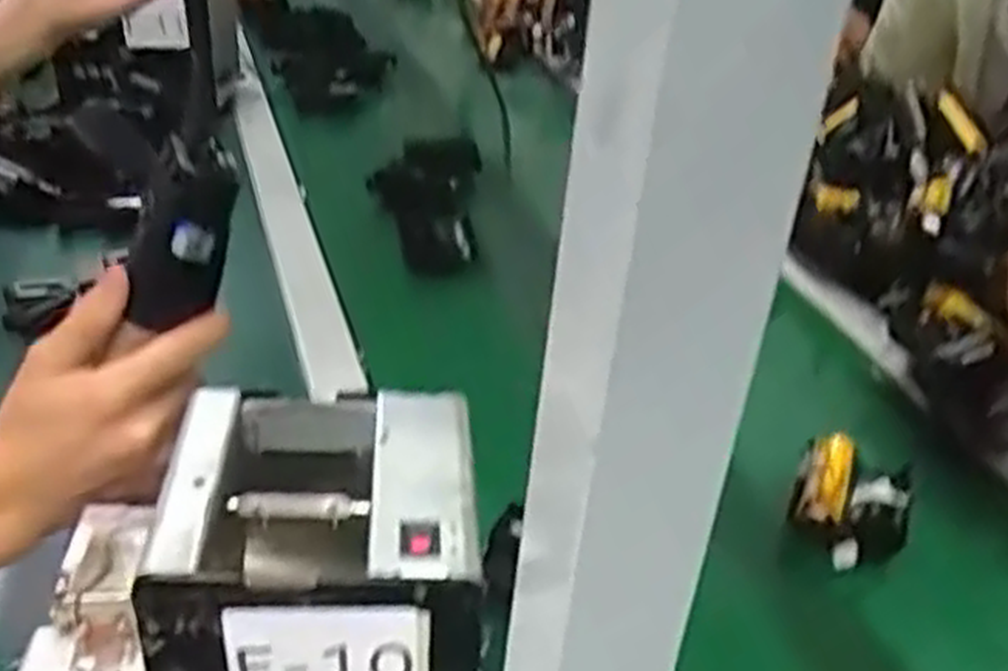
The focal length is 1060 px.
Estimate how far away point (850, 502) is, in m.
0.628
